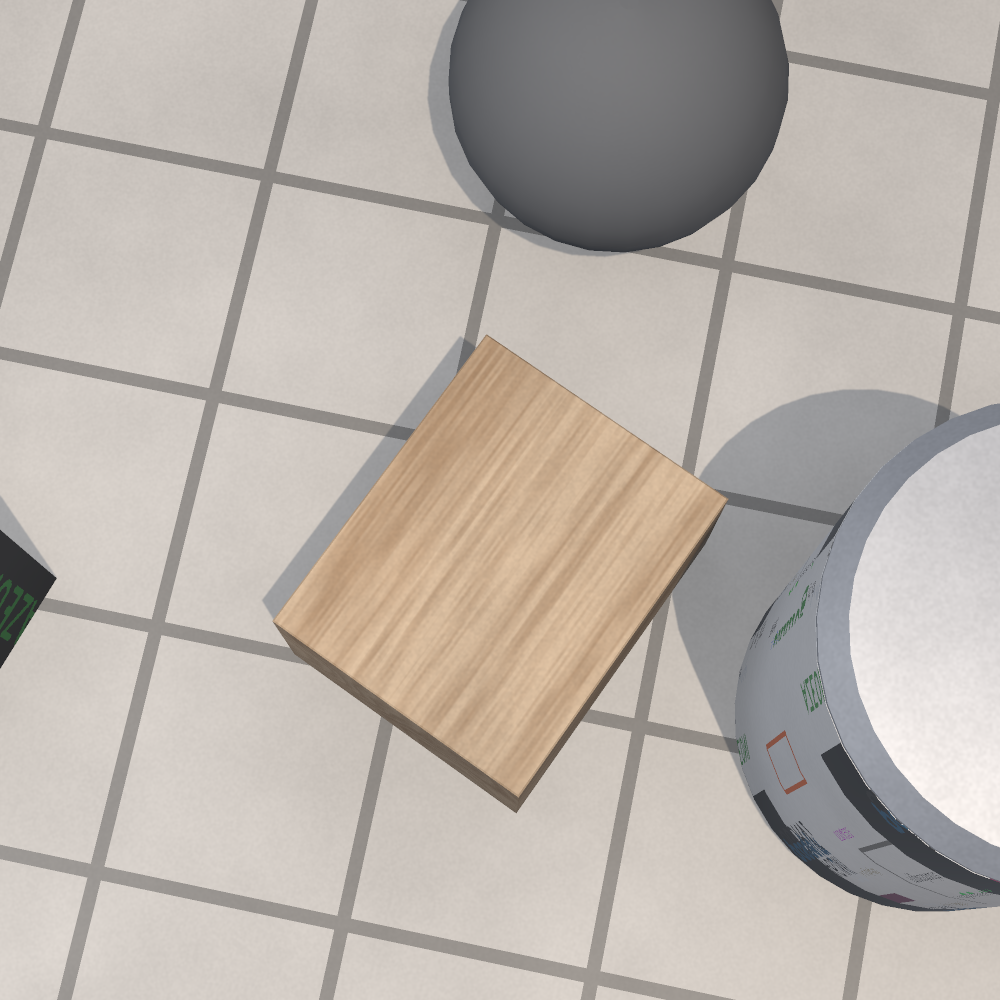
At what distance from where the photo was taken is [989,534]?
0.29 meters

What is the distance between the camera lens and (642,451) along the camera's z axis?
36.1 cm

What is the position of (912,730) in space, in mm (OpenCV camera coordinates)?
(59, 33, 281)

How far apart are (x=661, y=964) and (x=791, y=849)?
3.4 cm

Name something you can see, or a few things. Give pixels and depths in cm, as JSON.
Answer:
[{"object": "ball", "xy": [618, 111], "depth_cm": 35.5}]

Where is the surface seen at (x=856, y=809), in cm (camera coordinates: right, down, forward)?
(5.5, 4.8, 30.1)

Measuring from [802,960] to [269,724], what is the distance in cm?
11.4

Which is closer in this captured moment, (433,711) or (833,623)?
(833,623)

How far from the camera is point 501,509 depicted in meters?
0.36

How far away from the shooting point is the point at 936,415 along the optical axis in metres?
0.41

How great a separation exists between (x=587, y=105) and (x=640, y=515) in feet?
0.25

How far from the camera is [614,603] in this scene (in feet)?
1.17

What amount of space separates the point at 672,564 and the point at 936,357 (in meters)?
0.09

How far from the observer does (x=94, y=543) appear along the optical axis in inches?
15.71

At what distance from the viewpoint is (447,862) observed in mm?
385

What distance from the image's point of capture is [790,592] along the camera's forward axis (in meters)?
0.34

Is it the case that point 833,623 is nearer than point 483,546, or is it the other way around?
point 833,623
